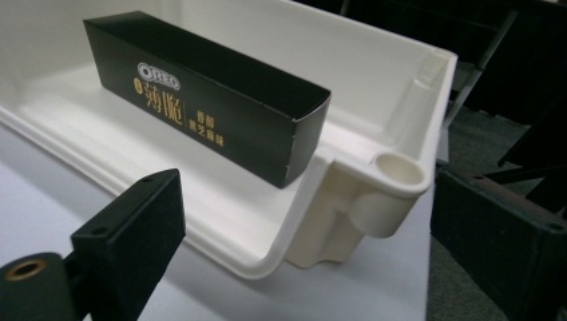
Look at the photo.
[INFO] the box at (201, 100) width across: 6.7 centimetres
